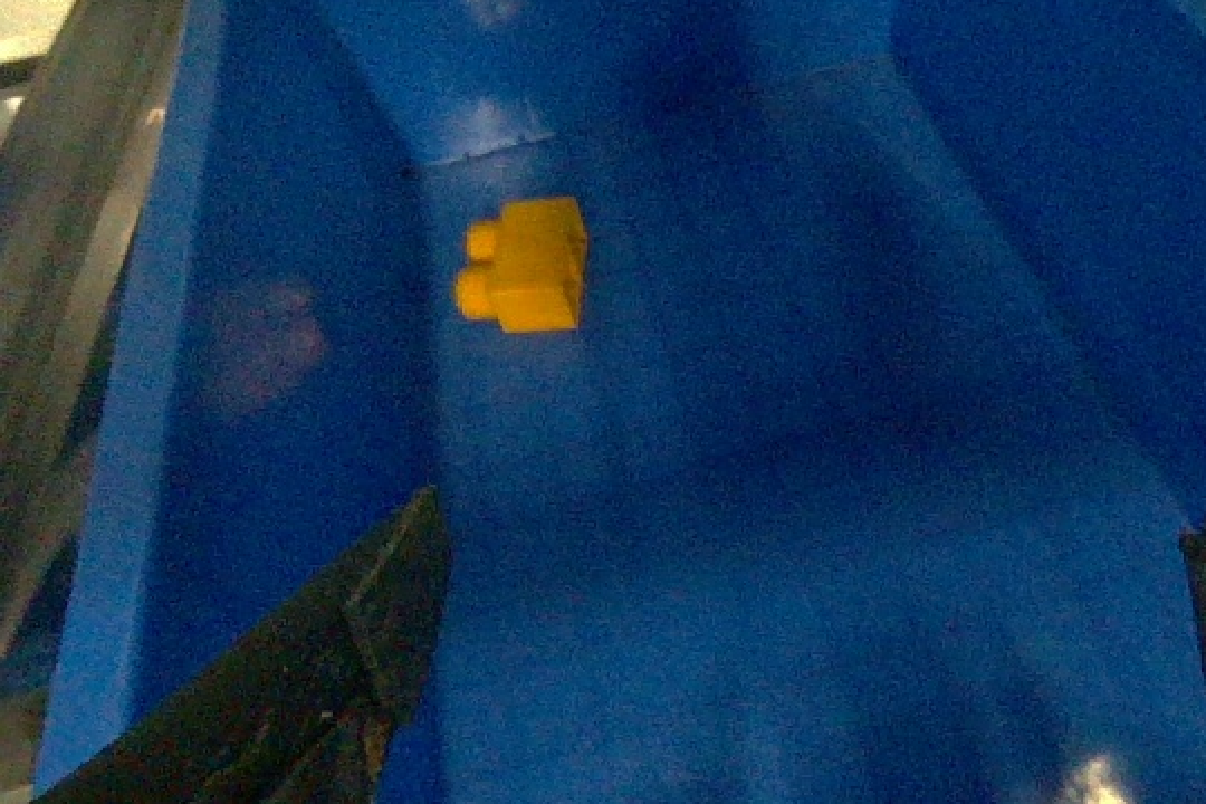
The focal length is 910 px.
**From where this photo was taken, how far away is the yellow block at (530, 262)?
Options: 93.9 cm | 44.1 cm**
44.1 cm

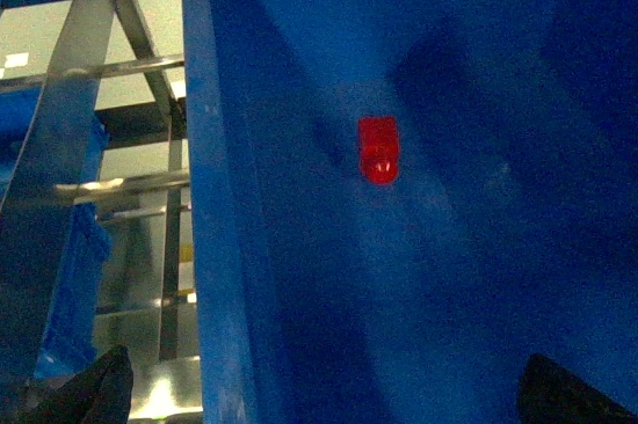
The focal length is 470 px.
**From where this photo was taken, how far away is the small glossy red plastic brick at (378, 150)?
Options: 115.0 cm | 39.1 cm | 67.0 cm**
39.1 cm

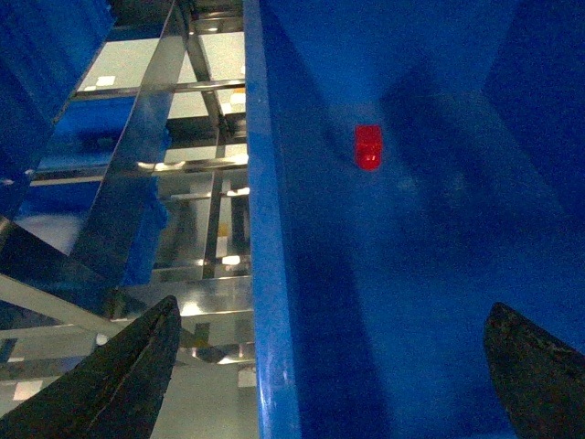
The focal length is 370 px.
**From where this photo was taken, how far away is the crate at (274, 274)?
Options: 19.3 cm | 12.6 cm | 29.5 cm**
19.3 cm

